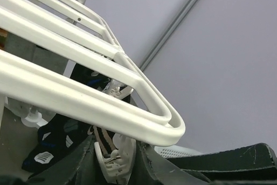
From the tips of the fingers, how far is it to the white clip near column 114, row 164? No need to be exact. 2 centimeters.
